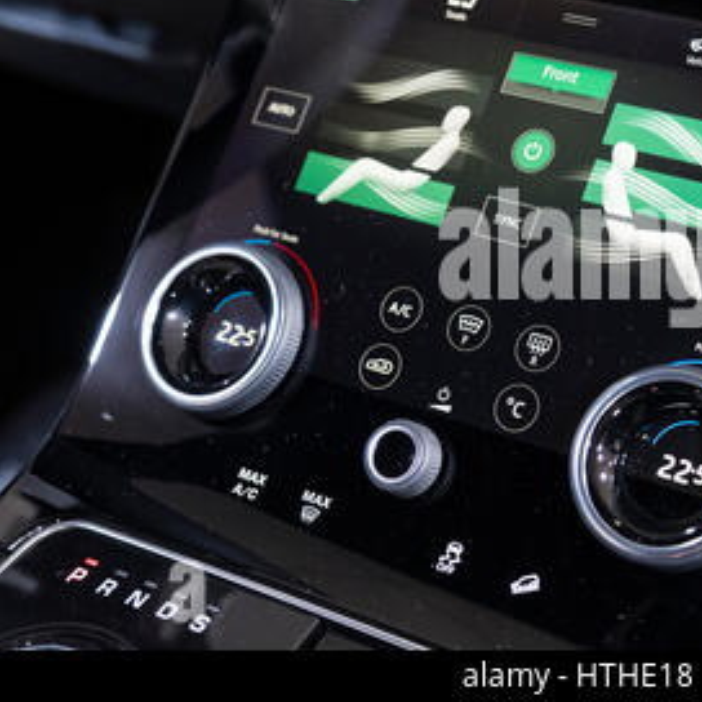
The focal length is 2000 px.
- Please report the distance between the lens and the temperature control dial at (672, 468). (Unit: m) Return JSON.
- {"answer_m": 0.544}
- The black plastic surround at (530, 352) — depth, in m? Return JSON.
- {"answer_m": 0.580}
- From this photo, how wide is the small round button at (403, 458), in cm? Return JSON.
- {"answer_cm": 2.2}
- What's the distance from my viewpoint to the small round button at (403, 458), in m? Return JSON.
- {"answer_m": 0.567}
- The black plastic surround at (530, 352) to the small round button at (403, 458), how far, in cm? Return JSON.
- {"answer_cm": 4.8}
